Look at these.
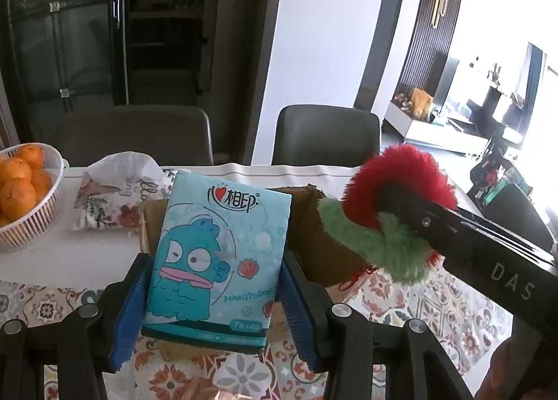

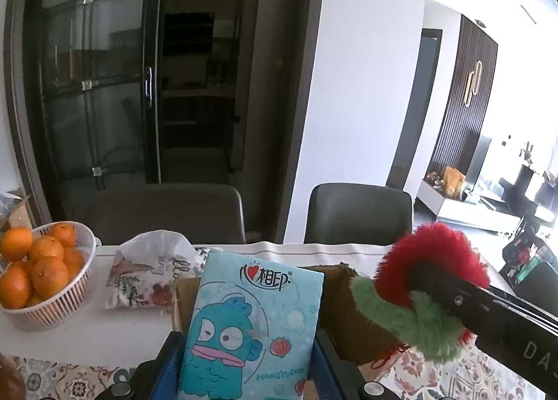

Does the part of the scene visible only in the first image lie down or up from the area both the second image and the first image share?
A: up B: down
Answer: B: down
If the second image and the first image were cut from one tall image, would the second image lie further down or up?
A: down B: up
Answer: B: up
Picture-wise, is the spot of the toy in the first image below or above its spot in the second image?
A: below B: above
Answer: B: above
